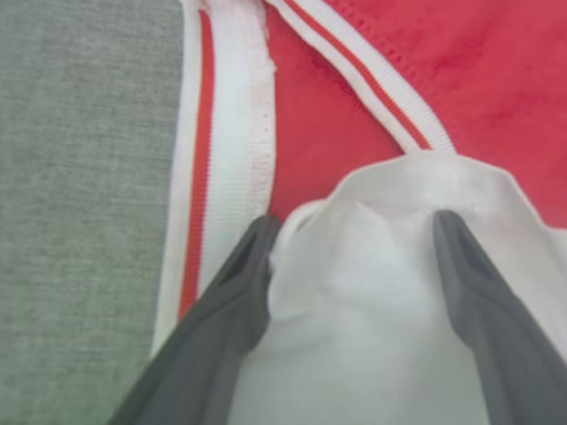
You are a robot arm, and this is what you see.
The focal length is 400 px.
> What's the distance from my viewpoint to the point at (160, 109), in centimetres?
roughly 11.9 cm
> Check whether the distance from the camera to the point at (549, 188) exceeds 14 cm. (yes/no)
no
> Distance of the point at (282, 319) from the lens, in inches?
roughly 3.8 in
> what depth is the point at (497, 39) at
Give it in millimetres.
roughly 125 mm
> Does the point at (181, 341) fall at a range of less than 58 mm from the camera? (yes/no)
no
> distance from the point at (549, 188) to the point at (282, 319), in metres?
roughly 0.088 m
